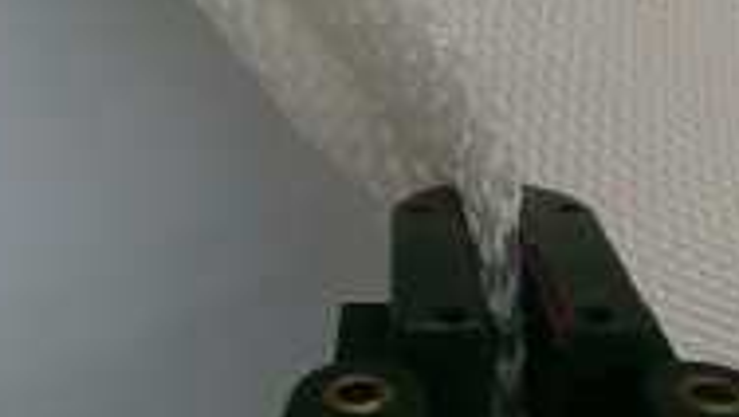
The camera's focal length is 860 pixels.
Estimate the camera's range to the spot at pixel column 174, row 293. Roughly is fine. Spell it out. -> One hundred fifty-eight millimetres
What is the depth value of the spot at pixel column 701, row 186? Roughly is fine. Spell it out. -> One hundred eighty-six millimetres
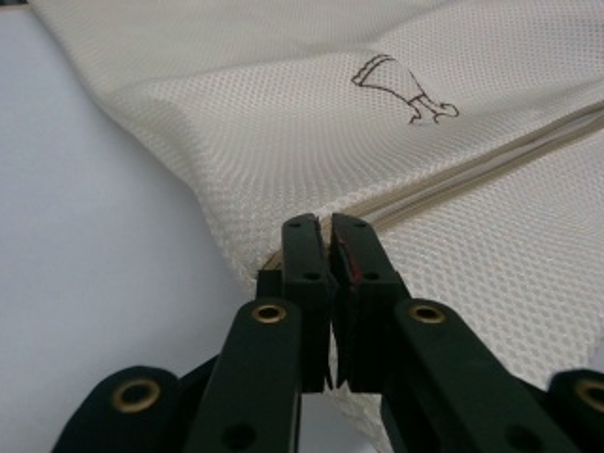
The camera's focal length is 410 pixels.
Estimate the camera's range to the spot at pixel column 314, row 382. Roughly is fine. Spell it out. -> Eighty-one millimetres
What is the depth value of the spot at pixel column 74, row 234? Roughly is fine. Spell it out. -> One hundred ninety-five millimetres
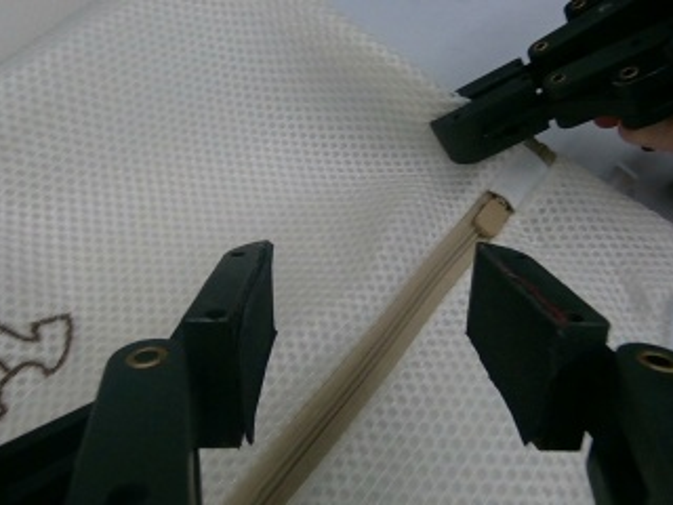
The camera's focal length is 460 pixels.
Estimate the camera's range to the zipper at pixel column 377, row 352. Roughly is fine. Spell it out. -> One hundred sixty-two millimetres
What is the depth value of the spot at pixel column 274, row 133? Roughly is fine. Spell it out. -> Two hundred eight millimetres
